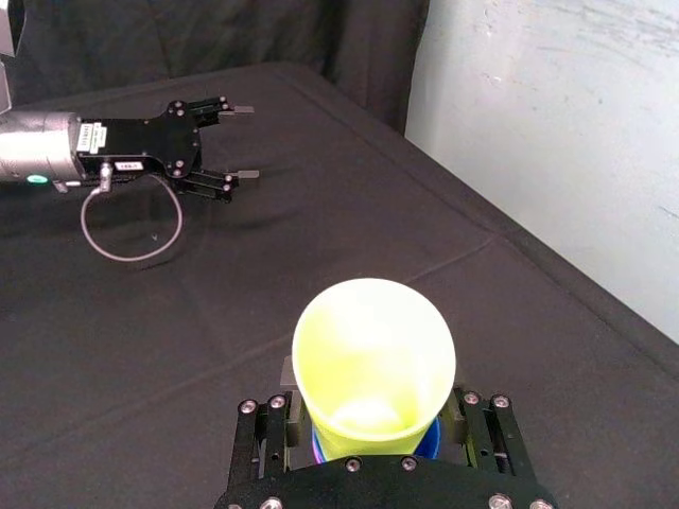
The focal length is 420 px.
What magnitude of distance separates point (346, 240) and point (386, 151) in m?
0.191

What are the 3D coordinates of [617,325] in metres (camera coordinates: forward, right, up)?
(0.368, 0.244, -0.057)

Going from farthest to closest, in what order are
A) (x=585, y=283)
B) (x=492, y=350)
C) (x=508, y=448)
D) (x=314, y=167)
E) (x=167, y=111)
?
(x=314, y=167)
(x=585, y=283)
(x=167, y=111)
(x=492, y=350)
(x=508, y=448)

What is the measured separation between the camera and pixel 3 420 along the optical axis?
0.297 meters

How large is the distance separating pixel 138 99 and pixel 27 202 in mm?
277

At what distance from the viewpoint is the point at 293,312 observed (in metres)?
0.372

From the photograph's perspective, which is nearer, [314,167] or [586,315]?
[586,315]

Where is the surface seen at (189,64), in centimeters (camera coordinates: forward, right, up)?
(72.6, -27.0, 34.6)

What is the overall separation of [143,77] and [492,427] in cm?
77.8

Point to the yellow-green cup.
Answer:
(373,350)

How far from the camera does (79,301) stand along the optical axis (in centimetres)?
37.4

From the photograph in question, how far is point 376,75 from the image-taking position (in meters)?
0.820

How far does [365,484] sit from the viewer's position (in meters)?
0.118

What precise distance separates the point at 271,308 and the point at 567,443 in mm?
254

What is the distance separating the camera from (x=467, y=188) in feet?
1.685

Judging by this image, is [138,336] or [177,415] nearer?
[177,415]

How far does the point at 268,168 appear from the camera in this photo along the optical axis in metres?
0.535

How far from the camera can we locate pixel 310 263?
1.365ft
